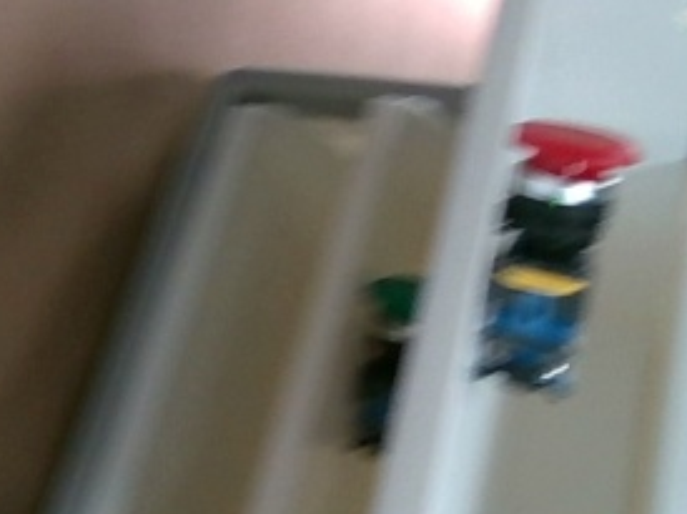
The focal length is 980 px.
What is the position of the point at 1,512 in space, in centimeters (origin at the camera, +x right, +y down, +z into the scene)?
(-12.0, 9.0, 33.6)

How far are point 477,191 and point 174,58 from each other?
0.195 m

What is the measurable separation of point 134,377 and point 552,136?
0.189 m

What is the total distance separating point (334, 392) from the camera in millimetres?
388

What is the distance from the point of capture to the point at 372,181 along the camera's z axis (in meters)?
0.388

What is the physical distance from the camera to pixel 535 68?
28.2 cm

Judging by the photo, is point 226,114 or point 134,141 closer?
point 134,141

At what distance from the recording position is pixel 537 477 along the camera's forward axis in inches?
13.76

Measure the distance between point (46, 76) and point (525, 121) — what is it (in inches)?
6.15

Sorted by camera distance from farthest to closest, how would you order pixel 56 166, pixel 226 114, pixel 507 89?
pixel 226 114 > pixel 56 166 > pixel 507 89

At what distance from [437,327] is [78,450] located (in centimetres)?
19.1

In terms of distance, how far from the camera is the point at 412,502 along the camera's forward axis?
0.743 ft

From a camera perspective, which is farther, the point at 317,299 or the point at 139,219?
the point at 139,219

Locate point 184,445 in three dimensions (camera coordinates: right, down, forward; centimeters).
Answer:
(-6.6, 7.7, 39.7)

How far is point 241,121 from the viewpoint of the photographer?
427 mm

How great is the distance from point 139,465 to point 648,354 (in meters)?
0.199

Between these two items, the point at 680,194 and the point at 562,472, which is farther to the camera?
the point at 680,194

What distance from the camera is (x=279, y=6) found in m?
0.509

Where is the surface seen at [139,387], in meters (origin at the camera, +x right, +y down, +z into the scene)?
(-0.081, 0.051, 0.382)

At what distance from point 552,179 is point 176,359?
176 millimetres

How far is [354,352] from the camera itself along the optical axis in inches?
16.06

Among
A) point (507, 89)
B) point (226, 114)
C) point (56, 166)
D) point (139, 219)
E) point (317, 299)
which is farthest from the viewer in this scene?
point (226, 114)

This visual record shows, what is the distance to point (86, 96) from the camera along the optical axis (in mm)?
343
